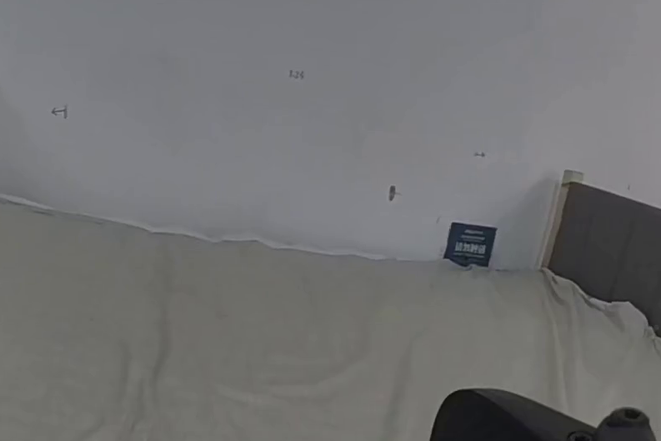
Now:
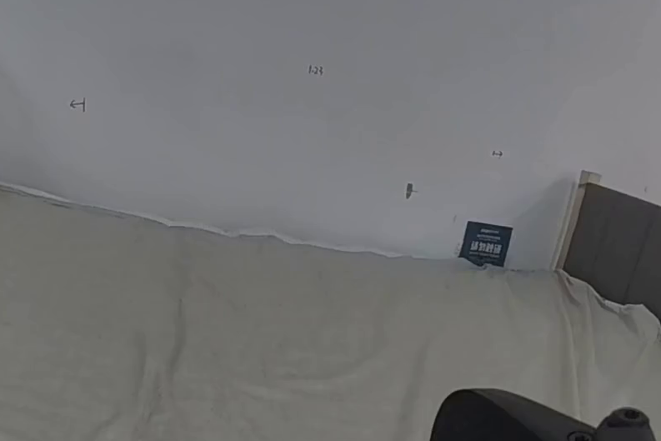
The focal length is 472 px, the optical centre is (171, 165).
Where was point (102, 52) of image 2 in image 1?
[83, 59]
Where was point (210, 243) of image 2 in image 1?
[193, 248]
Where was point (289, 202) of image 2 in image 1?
[272, 206]
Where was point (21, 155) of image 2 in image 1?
[3, 163]
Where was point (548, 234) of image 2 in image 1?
[533, 234]
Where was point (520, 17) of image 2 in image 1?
[501, 18]
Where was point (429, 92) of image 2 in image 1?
[411, 94]
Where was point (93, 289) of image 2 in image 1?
[77, 297]
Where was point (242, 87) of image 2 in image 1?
[223, 93]
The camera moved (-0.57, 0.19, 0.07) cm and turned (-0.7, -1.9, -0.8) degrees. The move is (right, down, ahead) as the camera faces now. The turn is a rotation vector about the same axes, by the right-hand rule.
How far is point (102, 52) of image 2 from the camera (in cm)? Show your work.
Same point in image 1: (83, 59)
Lens distortion: small
With the camera's turn undone = (83, 59) rotated by (0.7, 1.9, 0.8) degrees = (100, 52)
Parallax in x = 100 − 102 = -2 px, too small to triangulate
Depth ≈ 130.3 cm
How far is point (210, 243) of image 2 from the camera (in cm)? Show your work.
Same point in image 1: (193, 248)
Lens distortion: small
With the camera's turn undone = (193, 248) rotated by (0.7, 1.9, 0.8) degrees = (208, 243)
Parallax in x = 208 − 210 = -2 px, too small to triangulate
Depth ≈ 108.9 cm
